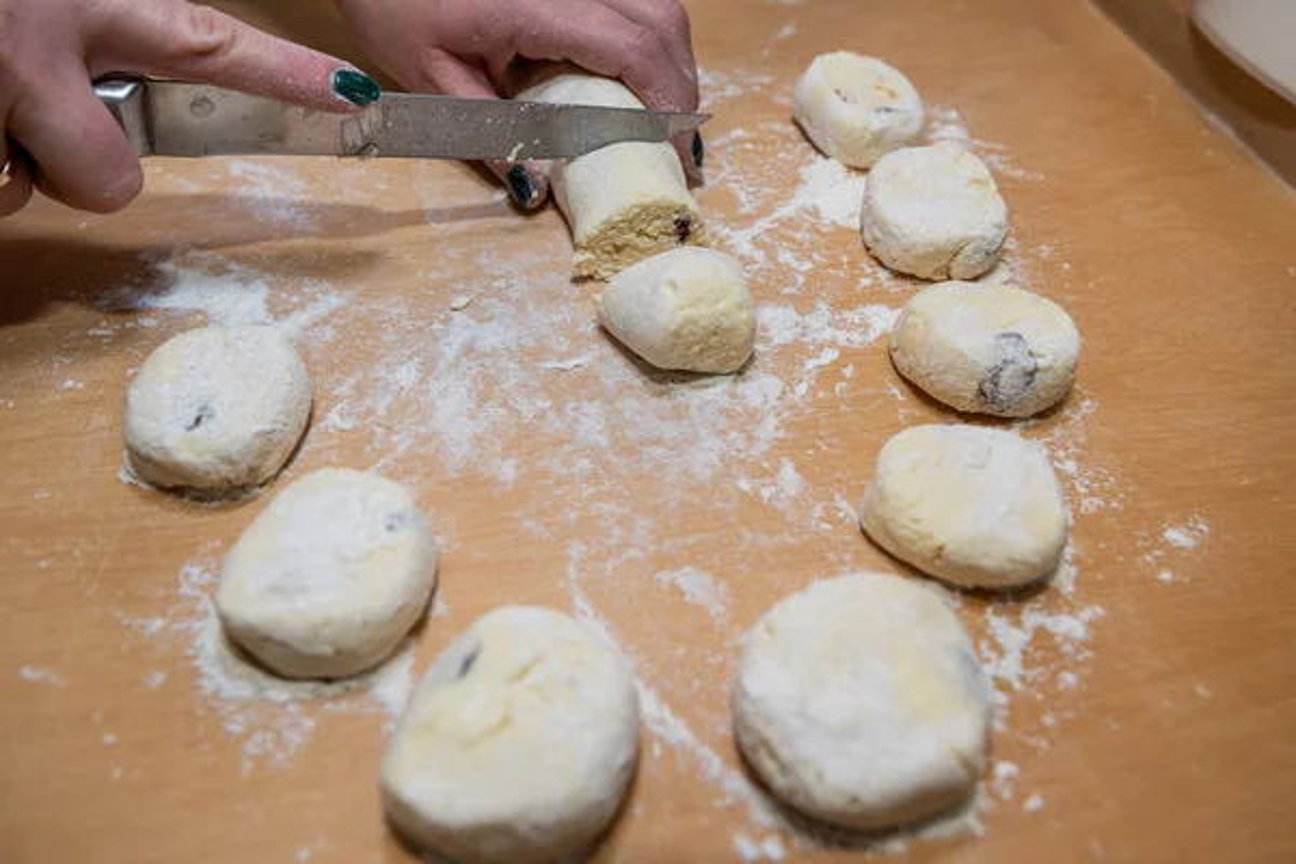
[INFO] the round dough piece at 862,703 width: 60mm.
[INFO] width across the dough roll: 37mm.
[INFO] dist the dough roll at 618,186 to the knife at 376,126: 69mm.
